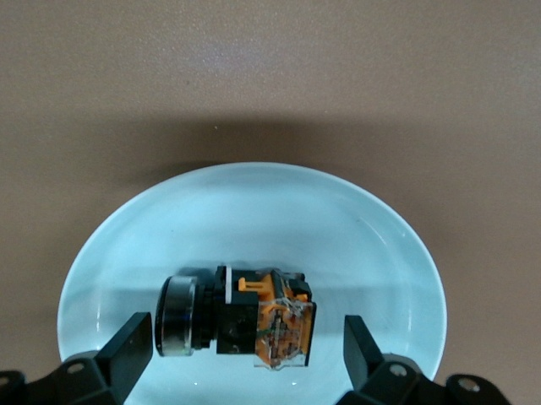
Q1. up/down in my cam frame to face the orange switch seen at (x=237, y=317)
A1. Nudge it up.

